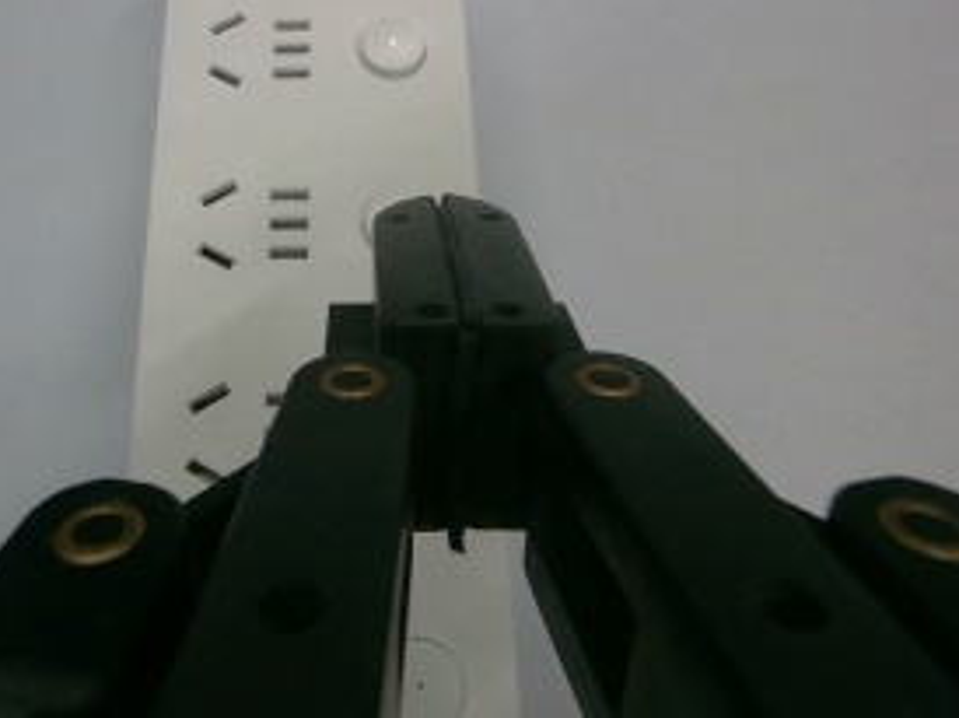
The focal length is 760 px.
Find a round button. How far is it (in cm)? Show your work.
Location: (393, 43)
Edges: (362, 47), (425, 47)
Apparent size = 425 - 362 = 63 px
Real size: about 1.4 cm
Distance from the camera = focal length * real size / apparent size = 760 * 1.4 / 63 = 16.9 cm
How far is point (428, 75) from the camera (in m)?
0.169
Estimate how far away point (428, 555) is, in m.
0.135
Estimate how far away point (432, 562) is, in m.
0.135
